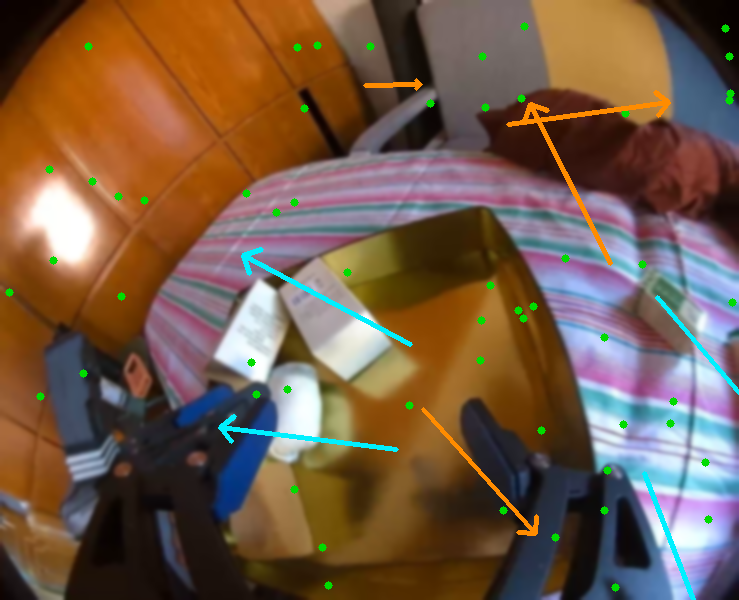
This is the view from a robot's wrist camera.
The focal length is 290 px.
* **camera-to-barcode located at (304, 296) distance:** 23.8 cm
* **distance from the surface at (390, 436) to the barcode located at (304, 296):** 13.4 cm
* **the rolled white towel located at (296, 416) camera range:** 19.9 cm
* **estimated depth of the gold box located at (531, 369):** 17.9 cm
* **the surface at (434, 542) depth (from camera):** 14.4 cm
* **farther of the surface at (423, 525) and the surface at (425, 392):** the surface at (425, 392)
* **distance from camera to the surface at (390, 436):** 20.0 cm
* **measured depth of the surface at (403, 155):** 41.8 cm
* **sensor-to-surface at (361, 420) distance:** 21.6 cm
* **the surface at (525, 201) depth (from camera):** 25.9 cm
